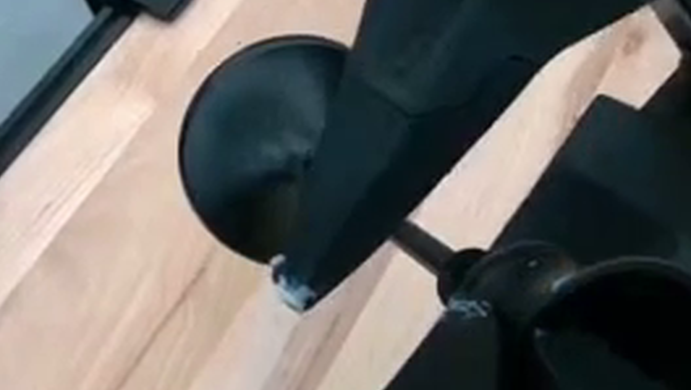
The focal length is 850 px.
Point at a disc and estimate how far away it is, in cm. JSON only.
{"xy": [255, 124], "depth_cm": 15.2}
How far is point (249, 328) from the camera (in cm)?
35.2
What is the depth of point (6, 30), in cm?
163.6
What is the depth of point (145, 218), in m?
0.38
